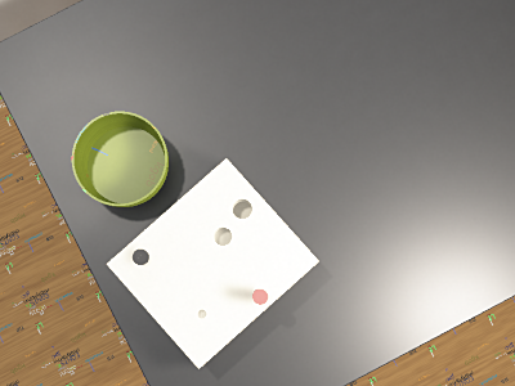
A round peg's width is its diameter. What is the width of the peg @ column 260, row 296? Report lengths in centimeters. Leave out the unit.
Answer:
2
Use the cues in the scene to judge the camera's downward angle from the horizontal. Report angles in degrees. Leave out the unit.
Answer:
82
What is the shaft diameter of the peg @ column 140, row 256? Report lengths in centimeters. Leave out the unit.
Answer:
2
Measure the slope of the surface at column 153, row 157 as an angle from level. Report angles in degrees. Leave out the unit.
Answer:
0
